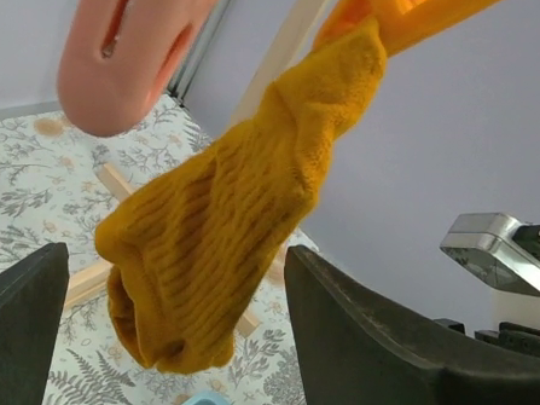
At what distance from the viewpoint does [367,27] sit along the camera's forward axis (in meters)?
0.11

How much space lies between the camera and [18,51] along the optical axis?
612 mm

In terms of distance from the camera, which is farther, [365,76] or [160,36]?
[365,76]

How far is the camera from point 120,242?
0.14 metres

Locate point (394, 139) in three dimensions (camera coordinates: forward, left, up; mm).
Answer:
(743, -166, 86)

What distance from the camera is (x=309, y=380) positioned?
12.7 cm

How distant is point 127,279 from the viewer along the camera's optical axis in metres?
0.14

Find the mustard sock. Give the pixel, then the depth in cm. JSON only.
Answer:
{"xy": [227, 207], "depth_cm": 12.6}

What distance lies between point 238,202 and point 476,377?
0.07 meters

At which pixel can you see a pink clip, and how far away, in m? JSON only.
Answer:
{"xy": [154, 1], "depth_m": 0.068}

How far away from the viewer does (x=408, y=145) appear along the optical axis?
735mm

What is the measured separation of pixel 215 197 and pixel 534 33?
615mm

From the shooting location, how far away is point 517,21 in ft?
2.07

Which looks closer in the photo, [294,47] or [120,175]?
[294,47]

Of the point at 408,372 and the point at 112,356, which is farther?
the point at 112,356

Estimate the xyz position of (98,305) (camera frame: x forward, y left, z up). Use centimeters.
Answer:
(50.9, 17.4, -10.5)

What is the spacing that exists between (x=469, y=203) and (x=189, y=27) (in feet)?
2.27

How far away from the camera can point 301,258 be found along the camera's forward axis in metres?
0.14

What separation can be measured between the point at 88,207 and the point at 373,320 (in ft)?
1.81
